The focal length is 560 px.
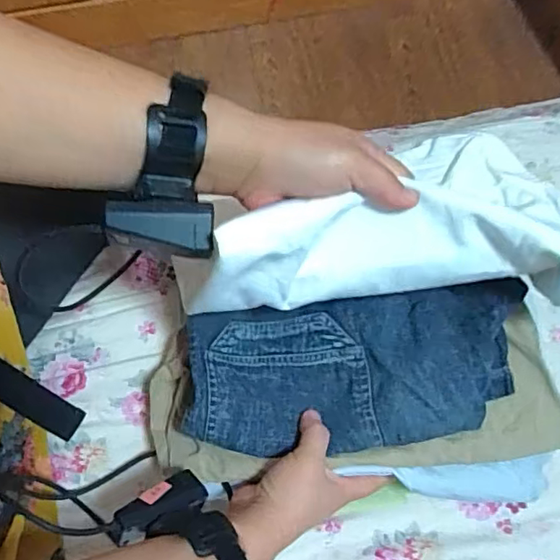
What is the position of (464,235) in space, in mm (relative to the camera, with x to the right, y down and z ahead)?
(119, -25, 402)

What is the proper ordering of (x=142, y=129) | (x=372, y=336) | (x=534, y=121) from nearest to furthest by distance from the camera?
(x=142, y=129)
(x=372, y=336)
(x=534, y=121)

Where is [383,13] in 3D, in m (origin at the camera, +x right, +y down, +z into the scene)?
(0.176, -0.471, 1.164)

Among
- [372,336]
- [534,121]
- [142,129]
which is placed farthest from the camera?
[534,121]

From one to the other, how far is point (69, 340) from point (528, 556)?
459mm

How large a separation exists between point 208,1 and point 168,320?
2.396 feet

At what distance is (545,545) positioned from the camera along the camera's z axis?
1.601ft

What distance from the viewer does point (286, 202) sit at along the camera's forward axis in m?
0.377

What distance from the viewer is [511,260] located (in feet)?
1.353

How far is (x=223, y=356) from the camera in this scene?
0.453 meters

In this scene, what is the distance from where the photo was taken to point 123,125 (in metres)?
0.330

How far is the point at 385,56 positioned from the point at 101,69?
92.3cm

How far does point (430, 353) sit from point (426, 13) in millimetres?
903

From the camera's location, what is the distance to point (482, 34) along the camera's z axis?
118.0 centimetres

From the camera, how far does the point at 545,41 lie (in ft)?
3.859

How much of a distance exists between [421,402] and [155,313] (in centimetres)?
26.5

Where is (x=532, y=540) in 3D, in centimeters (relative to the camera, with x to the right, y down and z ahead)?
(21.7, 22.9, 48.7)

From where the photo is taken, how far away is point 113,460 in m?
0.475

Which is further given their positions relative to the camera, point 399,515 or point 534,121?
point 534,121

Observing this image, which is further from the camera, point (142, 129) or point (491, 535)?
point (491, 535)

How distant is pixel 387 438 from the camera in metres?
0.435

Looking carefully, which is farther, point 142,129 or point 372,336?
point 372,336

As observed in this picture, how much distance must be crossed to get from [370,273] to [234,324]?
0.401 feet
